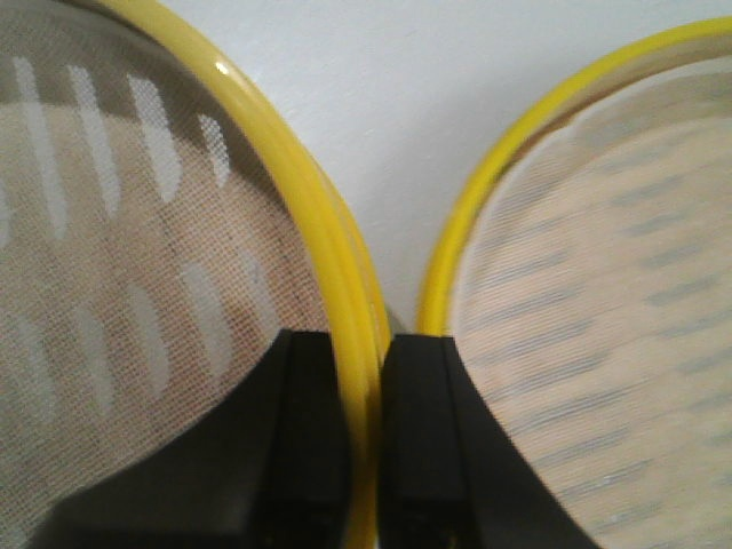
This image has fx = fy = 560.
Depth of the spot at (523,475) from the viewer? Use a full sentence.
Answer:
The spot at (523,475) lies at roughly 3.0 inches from the camera.
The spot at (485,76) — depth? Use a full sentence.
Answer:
Seen from the camera, the spot at (485,76) lies at a depth of 10.5 inches.
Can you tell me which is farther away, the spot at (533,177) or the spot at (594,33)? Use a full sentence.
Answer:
Of the spot at (533,177) and the spot at (594,33), the one with the larger depth is the spot at (594,33).
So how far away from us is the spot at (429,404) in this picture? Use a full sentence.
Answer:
Seen from the camera, the spot at (429,404) lies at a depth of 3.6 inches.
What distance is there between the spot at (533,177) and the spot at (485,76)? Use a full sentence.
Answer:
The spot at (533,177) and the spot at (485,76) are 2.9 inches apart.
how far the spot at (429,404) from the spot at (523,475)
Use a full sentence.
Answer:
Going straight from the spot at (429,404) to the spot at (523,475) covers 0.7 inches.
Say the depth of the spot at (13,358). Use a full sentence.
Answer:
The camera sees the spot at (13,358) at a depth of 6.4 inches.
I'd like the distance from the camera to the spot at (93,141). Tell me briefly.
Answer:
The spot at (93,141) sits 6.1 inches from the camera.
